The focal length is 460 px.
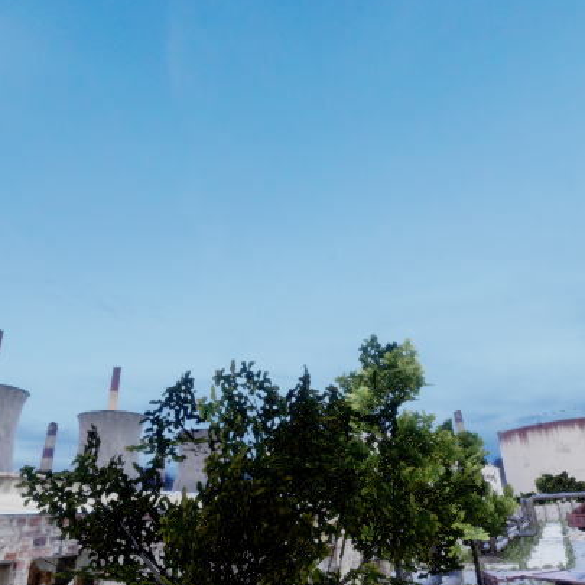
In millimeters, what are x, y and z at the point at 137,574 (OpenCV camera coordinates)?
(-2321, 4365, 6932)

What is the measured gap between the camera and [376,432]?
1328cm

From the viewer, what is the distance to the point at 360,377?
14548 mm

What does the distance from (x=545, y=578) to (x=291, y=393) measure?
7828 mm

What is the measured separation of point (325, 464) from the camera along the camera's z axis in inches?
280

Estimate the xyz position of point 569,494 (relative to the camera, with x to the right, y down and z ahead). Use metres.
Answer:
(33.06, 24.54, 51.21)

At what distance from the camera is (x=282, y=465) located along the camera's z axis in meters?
6.43

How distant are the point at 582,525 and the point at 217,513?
222 ft

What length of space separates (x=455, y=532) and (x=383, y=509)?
7.35m

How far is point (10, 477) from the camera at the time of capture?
30132mm

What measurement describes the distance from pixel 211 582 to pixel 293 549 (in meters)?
0.93

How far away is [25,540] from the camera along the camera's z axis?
27.9 feet

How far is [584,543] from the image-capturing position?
47.9 metres

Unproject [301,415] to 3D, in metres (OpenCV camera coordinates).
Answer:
(0.16, 1.91, 6.77)

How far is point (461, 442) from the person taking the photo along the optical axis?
24.4 meters

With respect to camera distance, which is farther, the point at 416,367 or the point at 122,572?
the point at 416,367

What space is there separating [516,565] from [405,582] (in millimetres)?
38190

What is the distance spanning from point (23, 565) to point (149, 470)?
144 inches

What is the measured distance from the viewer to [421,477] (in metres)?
11.3
